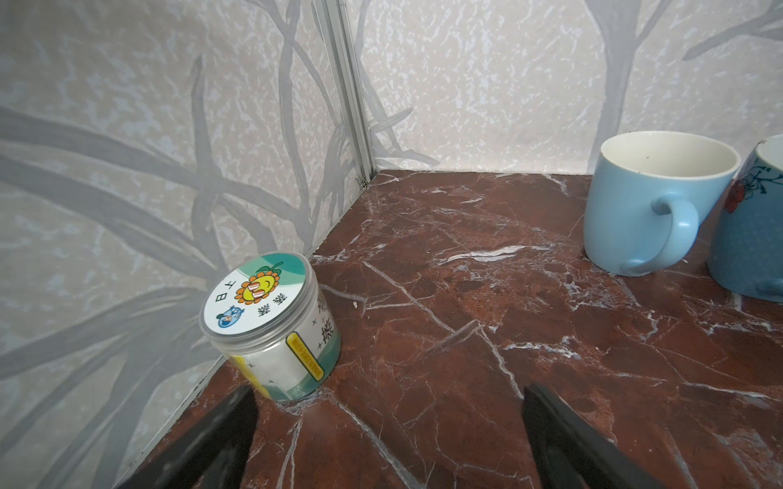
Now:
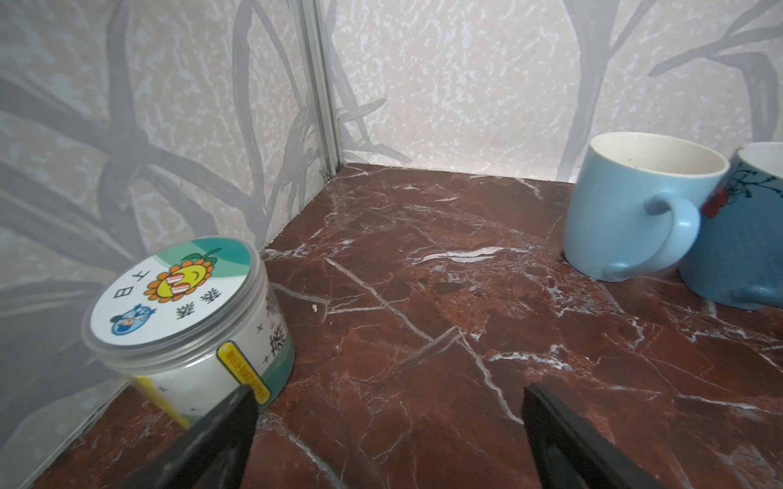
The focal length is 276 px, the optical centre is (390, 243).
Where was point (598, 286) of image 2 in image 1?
[617, 281]
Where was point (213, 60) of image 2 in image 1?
[264, 100]
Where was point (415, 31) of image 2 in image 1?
[437, 44]
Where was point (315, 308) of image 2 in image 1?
[355, 305]
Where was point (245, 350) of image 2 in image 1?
[305, 339]
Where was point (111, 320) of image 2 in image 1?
[217, 317]
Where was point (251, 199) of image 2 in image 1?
[299, 211]
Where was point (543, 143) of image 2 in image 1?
[571, 136]
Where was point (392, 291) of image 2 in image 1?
[420, 289]
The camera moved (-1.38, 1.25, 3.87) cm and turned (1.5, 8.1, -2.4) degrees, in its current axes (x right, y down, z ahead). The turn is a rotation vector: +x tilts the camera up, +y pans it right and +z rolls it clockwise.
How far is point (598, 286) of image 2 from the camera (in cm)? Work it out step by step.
Match in image 1: (617, 281)
Lens distortion: small
Corrected for the turn = (617, 281) rotated by (-1.5, -8.1, 2.4) degrees = (557, 292)
Parallax in x = 557 - 598 = -41 px
Pixels from centre = 557 - 390 = 167 px
Depth = (focal length * move right - pixels from centre * move ahead) / parallax = (276 * (-1.38) - 167 * 3.87) / (-41) = (-380.88 - 646.29) / (-41) = -1027.17 / (-41) = 25.1 cm
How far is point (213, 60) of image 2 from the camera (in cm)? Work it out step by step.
Match in image 1: (264, 100)
Lens distortion: small, but non-square pixels can throw off triangulation
Depth ~ 29.4 cm
